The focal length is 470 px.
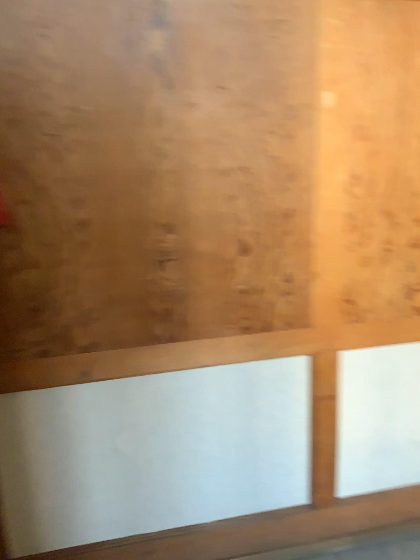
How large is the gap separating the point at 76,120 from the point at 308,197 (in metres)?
0.80

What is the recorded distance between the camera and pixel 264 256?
5.34ft

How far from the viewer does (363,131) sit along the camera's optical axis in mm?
1612

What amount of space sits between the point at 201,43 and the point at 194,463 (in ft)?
4.83

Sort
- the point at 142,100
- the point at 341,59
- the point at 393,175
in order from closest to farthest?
the point at 142,100, the point at 341,59, the point at 393,175

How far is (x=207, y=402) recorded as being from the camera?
1734 millimetres

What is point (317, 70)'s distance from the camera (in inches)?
60.3

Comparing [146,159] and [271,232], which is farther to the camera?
[271,232]

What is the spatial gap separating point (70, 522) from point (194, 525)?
472mm

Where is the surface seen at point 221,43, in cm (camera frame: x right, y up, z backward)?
(4, 71, -145)

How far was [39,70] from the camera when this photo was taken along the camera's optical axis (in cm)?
136

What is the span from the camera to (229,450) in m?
1.80

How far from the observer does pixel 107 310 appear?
1.55m

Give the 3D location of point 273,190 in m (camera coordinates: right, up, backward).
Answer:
(0.22, 0.28, -1.58)

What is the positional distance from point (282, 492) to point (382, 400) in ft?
1.82

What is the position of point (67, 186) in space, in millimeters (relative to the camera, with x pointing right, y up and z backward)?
(-437, 272, -1441)

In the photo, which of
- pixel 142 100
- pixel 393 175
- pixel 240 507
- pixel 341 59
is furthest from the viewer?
pixel 240 507

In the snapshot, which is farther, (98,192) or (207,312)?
(207,312)

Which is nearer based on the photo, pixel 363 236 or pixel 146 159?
pixel 146 159

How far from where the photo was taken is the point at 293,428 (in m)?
1.84

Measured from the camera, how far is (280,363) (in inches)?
69.2

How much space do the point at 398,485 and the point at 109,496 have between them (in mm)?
1217

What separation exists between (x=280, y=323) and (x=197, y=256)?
405 millimetres
